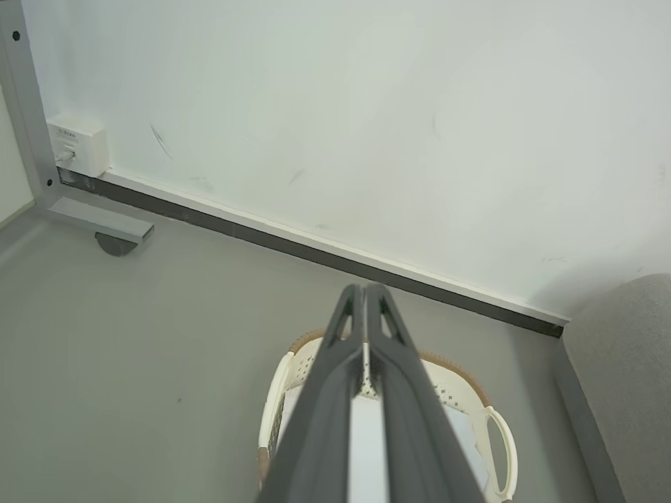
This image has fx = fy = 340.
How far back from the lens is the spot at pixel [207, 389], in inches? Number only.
20.4
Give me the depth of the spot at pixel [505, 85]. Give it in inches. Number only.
20.9
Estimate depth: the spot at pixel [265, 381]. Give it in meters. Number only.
0.549
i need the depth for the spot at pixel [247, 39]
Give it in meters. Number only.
0.552
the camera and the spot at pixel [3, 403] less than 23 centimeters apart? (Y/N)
N
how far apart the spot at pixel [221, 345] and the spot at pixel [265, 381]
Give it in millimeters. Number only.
99
